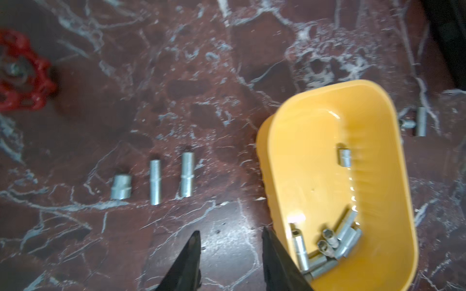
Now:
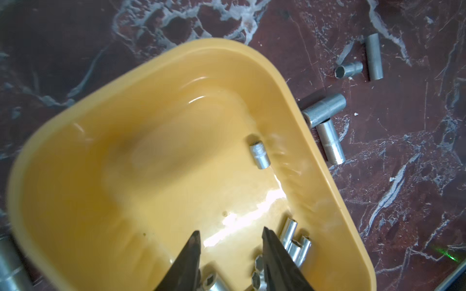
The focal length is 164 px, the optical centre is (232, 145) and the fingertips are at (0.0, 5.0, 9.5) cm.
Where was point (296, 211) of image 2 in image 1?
[357, 206]
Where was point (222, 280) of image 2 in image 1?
[302, 237]
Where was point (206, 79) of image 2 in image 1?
[336, 100]
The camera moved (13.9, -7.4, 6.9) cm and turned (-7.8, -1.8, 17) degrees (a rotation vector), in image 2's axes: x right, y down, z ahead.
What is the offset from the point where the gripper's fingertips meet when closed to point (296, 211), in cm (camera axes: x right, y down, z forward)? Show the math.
Same point in image 1: (357, 206)
Lens distortion: small
With the camera's turn undone = (357, 206) rotated by (7.8, 1.8, -17) degrees = (371, 144)
Shift in x = 371 - 296 = 75 px
Pixels from centre = 371 - 232 = 139 px
Depth = (focal length × move right - pixels from centre × move ahead) / shift = (164 × 13.9 - 139 × 6.9) / 75 = (2279.6 - 959.1) / 75 = 1320.5 / 75 = 17.6 cm
Right of the camera ≈ 6.9 cm
Down from the camera ≈ 6.7 cm
Offset = (right, down, depth) - fingertips = (6.9, 6.7, 17.6) - (0.0, 5.0, 9.5) = (6.9, 1.7, 8.1) cm
If I closed now, would that point be between the fingertips? no
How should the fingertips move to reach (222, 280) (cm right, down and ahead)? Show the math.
Same point in image 1: (302, 237)
Lens distortion: small
With the camera's turn undone = (302, 237) rotated by (7.8, 1.8, -17) degrees = (324, 187)
Shift in x = 324 - 222 = 102 px
Pixels from centre = 324 - 232 = 92 px
Depth = (focal length × move right - pixels from centre × move ahead) / shift = (164 × 13.9 - 92 × 6.9) / 102 = (2279.6 - 634.8) / 102 = 1644.8 / 102 = 16.1 cm
Right of the camera ≈ -1.0 cm
Down from the camera ≈ 12.5 cm
Offset = (right, down, depth) - fingertips = (-1.0, 12.5, 16.1) - (0.0, 5.0, 9.5) = (-1.0, 7.5, 6.6) cm
If I closed now, would that point be between the fingertips? no
